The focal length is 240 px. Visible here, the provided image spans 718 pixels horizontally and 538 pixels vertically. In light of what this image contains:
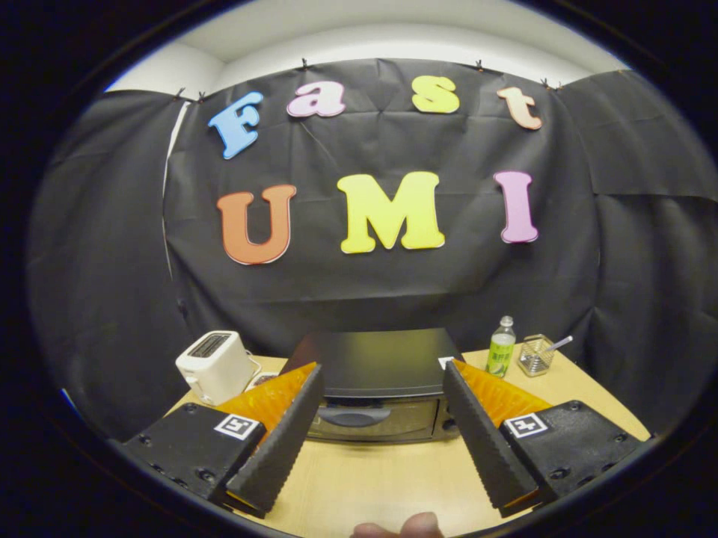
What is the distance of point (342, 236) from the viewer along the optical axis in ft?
2.686

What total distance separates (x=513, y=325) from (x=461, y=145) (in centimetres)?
83.8

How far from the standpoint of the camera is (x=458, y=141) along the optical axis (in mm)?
750

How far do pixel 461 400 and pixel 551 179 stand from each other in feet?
3.519

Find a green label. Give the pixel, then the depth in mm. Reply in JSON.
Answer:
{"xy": [500, 348], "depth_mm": 470}

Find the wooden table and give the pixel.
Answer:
(378, 478)

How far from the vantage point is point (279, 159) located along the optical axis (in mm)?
806

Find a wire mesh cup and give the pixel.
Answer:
(535, 356)

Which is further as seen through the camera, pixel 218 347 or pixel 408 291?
pixel 408 291

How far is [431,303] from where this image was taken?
80.6 centimetres

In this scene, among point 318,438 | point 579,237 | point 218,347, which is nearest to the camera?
point 318,438

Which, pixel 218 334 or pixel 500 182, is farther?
pixel 500 182

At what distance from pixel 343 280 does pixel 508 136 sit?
96.1 centimetres

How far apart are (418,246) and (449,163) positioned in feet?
1.272

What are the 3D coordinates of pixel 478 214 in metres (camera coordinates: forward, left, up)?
(0.759, -0.417, 0.227)

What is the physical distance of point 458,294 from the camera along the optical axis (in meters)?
0.793

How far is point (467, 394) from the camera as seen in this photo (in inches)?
3.58

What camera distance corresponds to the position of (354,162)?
0.799 metres

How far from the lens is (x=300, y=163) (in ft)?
2.639

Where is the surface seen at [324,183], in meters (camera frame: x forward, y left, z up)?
(0.811, 0.128, 0.351)

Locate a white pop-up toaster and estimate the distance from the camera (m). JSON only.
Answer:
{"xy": [217, 365], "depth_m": 0.469}
